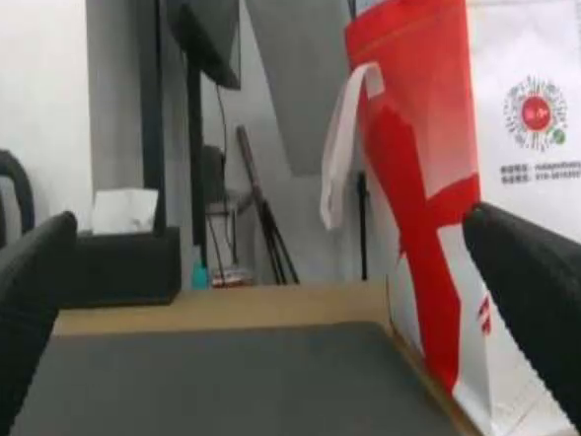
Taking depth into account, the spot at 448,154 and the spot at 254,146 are 289 centimeters apart.
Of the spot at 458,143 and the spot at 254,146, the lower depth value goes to the spot at 458,143.
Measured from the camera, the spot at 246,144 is 299 centimeters away.
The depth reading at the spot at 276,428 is 43 centimeters.
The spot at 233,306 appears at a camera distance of 82 centimeters.
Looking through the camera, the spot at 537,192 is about 39 centimeters away.
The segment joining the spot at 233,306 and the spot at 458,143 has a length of 50 centimeters.
